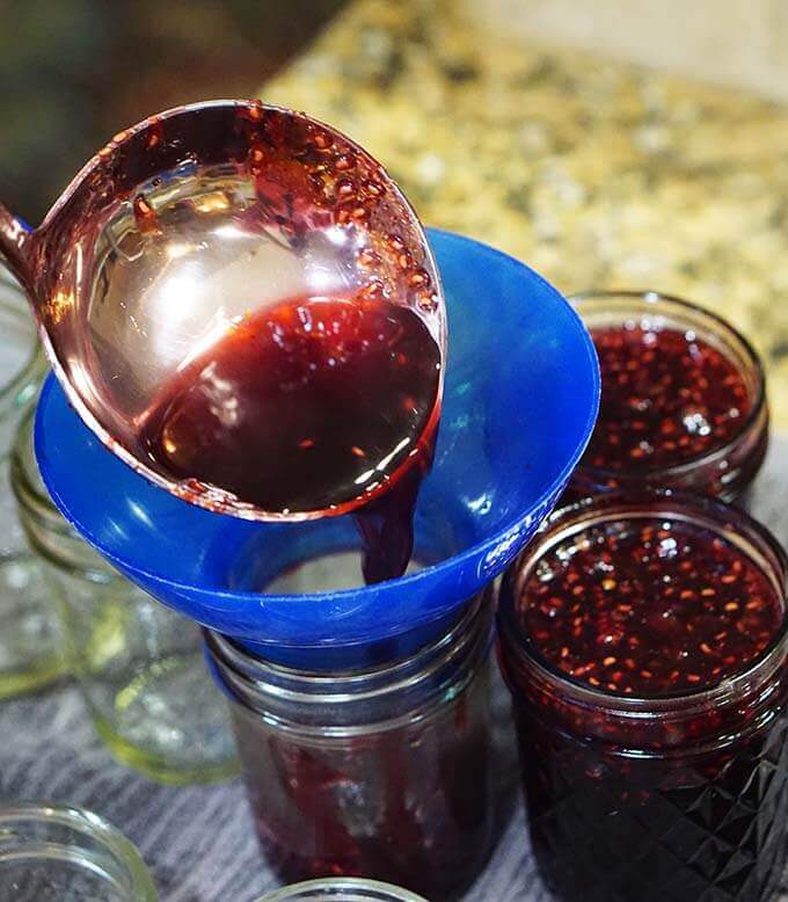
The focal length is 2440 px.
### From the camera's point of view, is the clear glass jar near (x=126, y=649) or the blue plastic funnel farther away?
the clear glass jar

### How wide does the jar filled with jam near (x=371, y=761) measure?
7 cm

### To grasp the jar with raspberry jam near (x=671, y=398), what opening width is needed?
6 cm

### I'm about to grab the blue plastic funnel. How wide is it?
13 cm

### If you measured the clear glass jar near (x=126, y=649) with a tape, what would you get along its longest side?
11 cm

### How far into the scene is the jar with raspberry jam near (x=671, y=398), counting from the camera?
71 cm

